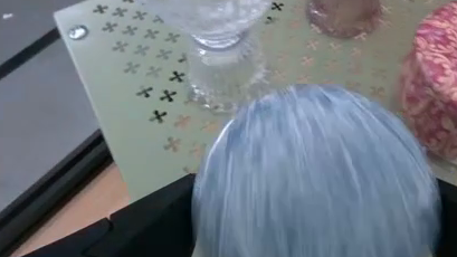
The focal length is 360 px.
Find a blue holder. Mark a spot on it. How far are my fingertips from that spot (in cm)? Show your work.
Where the fingertips would meet: pixel (308, 190), depth ≈ 11.0 cm
Blue holder: pixel (317, 219), depth ≈ 8.0 cm
Forward = object depth - fingertip depth = 8.0 - 11.0 = -3.0 cm
Right of the fingertips ≈ -0.1 cm
Down from the fingertips ≈ 0.1 cm
Straight-line distance = √(forward² + right² + down²) = √((-3.0)² + (-0.1)² + 0.1²) = 3.0 cm
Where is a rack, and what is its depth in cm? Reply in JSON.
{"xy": [137, 68], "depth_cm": 16.8}
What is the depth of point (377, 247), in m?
0.081
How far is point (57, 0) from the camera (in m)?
1.625
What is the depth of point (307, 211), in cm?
8.0
